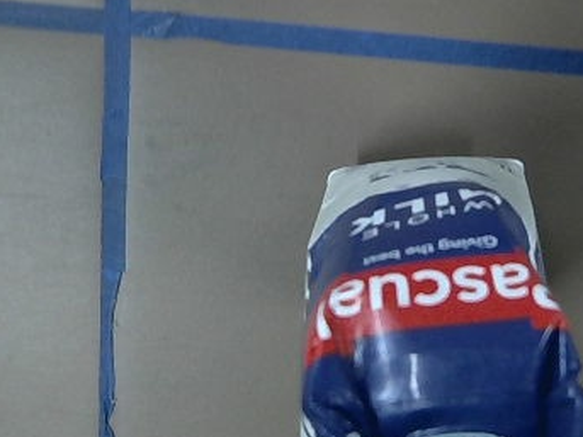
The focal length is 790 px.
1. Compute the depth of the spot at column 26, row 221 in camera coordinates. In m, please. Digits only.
0.345
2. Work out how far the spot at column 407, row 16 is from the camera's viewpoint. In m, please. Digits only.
0.303
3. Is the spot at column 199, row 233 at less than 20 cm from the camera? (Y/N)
N
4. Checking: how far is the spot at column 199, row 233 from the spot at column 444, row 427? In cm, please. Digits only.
21.4
